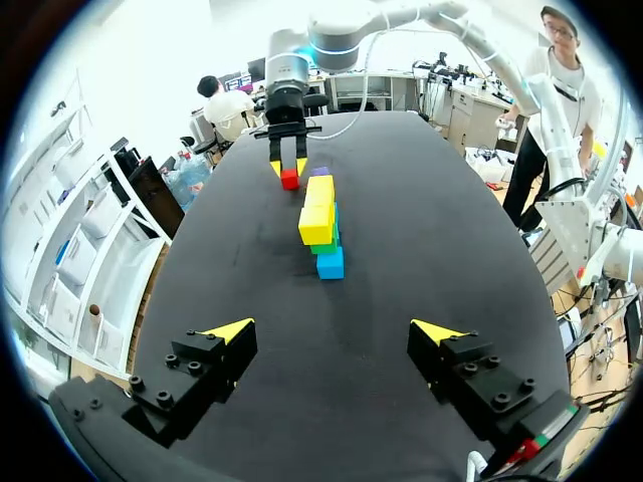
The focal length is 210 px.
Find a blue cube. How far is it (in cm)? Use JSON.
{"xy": [329, 263], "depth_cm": 24.9}
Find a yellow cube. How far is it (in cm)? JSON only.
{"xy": [315, 220], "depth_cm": 21.1}
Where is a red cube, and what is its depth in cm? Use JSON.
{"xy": [288, 175], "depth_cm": 38.0}
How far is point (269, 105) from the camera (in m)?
0.30
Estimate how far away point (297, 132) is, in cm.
36.9
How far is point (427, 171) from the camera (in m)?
0.40
